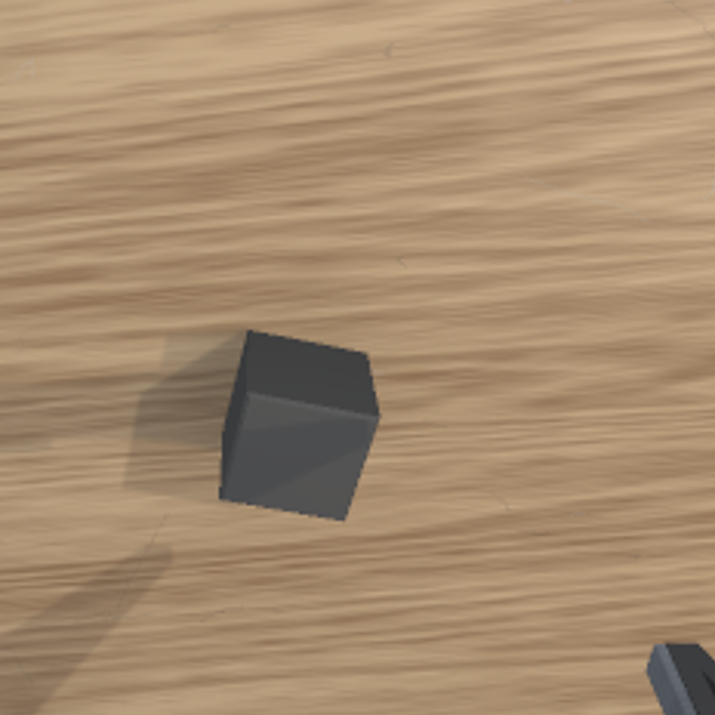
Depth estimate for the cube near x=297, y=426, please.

Roughly 16.7 cm.

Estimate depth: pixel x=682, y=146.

About 17.3 cm.

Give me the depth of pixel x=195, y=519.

Approximately 20.6 cm.

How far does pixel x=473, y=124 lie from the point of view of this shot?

Approximately 16.7 cm.

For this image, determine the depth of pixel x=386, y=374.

Pixel x=386, y=374 sits about 19.2 cm away.

